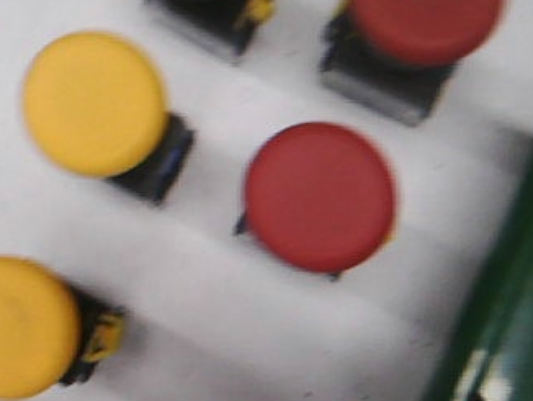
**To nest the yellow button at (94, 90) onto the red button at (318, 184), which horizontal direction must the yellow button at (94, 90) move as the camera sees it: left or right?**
Right

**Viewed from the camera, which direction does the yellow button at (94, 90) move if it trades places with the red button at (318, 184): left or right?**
Right

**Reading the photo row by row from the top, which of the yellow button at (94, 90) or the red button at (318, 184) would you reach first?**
The yellow button

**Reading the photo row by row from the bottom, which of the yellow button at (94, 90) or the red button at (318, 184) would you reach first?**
The red button

